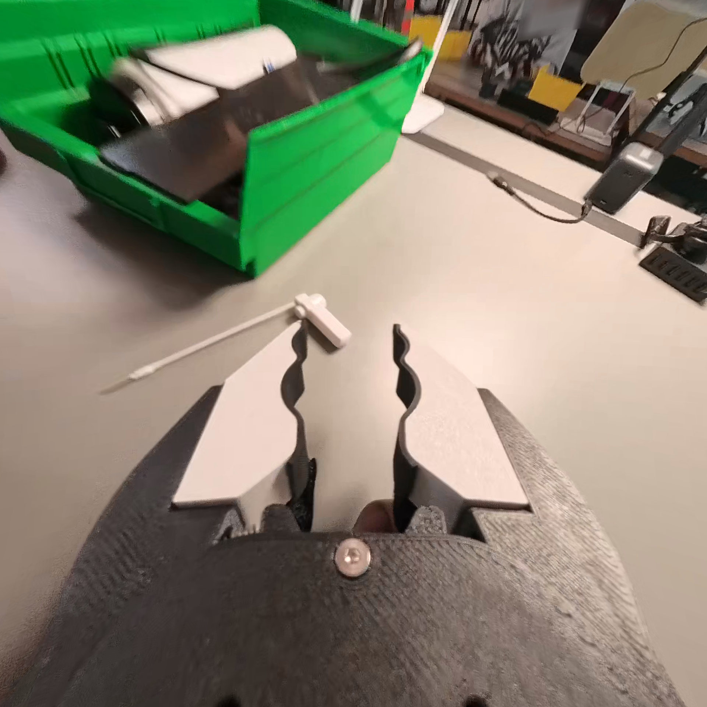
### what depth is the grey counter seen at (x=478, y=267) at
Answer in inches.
11.2

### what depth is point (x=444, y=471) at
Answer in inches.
2.7

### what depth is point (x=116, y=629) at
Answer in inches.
1.7

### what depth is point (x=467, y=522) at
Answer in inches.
2.5

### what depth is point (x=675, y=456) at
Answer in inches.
8.2

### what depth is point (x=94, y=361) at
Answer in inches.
6.7

